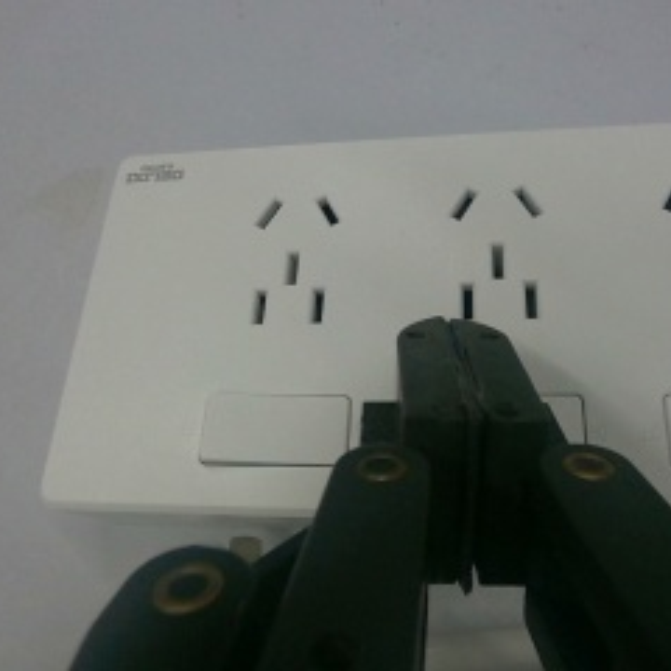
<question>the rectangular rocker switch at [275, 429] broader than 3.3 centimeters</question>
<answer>no</answer>
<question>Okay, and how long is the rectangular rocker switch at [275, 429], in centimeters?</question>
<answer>2.9 centimeters</answer>
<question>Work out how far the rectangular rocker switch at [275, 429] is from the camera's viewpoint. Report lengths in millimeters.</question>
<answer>119 millimeters</answer>
